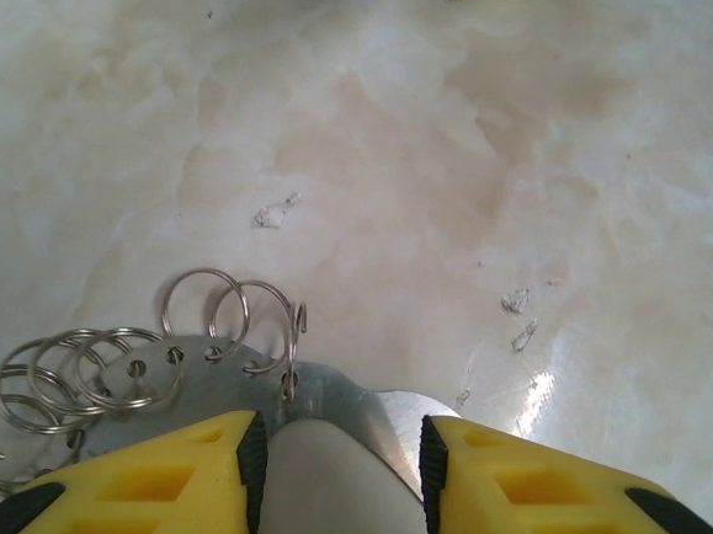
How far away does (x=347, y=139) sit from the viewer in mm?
146

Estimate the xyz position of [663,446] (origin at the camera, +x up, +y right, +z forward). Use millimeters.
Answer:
(-48, 82, 132)

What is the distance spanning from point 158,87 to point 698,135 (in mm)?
182

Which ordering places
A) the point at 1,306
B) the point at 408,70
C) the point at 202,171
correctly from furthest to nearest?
the point at 408,70 → the point at 202,171 → the point at 1,306

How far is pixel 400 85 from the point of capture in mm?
156

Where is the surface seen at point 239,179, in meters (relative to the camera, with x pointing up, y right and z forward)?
(0.025, -0.033, 0.136)

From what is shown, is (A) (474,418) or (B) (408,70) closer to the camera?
(A) (474,418)

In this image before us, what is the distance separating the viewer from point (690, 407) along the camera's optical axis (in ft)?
0.449

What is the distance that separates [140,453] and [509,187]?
0.405 feet

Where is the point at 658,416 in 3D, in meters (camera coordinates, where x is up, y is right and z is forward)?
(-0.041, 0.083, 0.134)

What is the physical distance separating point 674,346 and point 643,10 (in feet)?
0.433

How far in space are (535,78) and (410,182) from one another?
2.54 inches

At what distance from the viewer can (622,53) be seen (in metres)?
0.178

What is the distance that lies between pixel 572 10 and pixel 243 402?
18.0cm

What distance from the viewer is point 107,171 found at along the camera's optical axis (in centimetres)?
13.0

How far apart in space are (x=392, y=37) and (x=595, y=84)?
74mm

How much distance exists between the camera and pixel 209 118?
0.461 feet

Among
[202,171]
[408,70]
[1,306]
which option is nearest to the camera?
[1,306]

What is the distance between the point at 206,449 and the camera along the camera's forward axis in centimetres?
7.4

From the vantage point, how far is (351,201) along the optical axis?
140 mm

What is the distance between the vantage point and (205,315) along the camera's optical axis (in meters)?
0.122

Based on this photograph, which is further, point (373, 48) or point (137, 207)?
point (373, 48)
